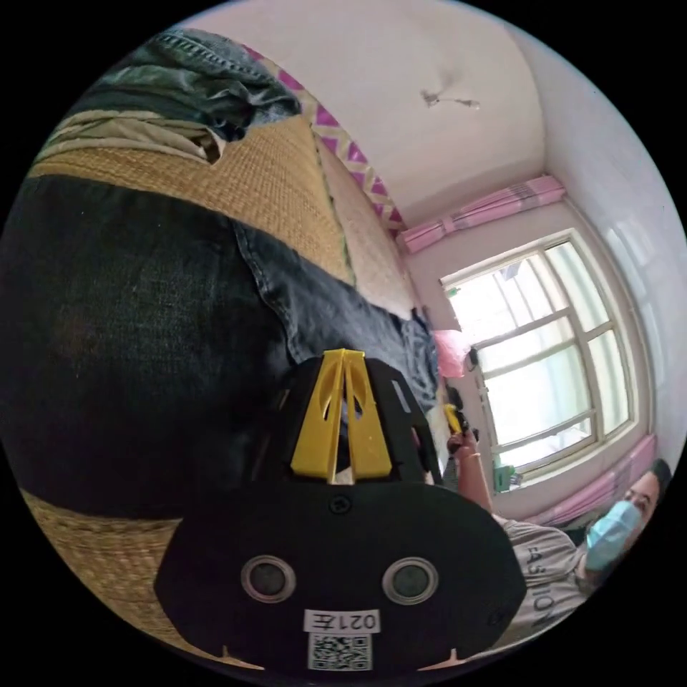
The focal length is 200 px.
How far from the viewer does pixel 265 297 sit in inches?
5.97

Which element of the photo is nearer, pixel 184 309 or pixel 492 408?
pixel 184 309

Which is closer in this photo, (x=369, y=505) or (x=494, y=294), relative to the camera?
(x=369, y=505)

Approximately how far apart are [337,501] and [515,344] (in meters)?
2.103

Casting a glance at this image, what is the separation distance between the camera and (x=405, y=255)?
196.1 cm

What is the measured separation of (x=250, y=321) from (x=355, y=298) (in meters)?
0.212

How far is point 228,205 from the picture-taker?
15.1cm

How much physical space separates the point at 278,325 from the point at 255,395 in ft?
0.195

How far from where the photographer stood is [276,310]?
0.158 m

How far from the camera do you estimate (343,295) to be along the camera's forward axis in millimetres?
285

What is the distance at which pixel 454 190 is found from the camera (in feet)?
4.930

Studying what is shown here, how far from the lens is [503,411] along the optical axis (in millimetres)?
1427

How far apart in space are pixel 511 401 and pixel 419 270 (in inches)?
60.52

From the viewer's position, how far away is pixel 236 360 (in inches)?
4.76

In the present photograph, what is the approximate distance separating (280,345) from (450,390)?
5.296 feet

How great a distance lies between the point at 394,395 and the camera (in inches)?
3.55

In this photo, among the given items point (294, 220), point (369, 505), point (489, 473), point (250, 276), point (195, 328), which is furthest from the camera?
point (489, 473)

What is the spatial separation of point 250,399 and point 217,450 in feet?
0.128

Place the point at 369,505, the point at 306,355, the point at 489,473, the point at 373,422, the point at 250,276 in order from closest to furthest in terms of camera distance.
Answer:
the point at 369,505, the point at 373,422, the point at 250,276, the point at 306,355, the point at 489,473

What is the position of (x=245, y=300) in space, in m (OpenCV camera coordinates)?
(-0.074, -0.036, 0.137)

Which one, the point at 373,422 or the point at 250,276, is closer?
the point at 373,422

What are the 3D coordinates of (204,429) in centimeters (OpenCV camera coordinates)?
(-7.8, 4.4, 9.1)

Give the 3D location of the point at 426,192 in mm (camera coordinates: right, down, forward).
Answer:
(825, -1569, 1550)
